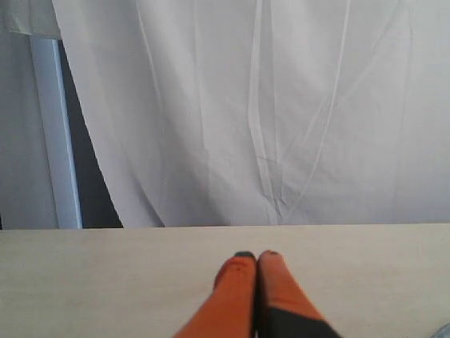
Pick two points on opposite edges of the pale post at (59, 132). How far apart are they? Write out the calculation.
Physical size: about 5.7 cm
Endpoints: (44, 135), (69, 131)
Apparent size = sqrt((69 - 44)^2 + (135 - 131)^2) = 25 px
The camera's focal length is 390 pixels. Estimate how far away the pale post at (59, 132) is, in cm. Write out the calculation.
Depth = focal length * physical size / apparent size = 390 * 5.7 / 25 = 88.9 cm
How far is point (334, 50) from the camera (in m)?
0.76
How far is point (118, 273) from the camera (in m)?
0.55
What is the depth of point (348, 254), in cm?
60.4
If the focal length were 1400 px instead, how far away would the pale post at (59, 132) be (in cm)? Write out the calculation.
Depth = focal length * physical size / apparent size = 1400 * 5.7 / 25 = 319.2 cm
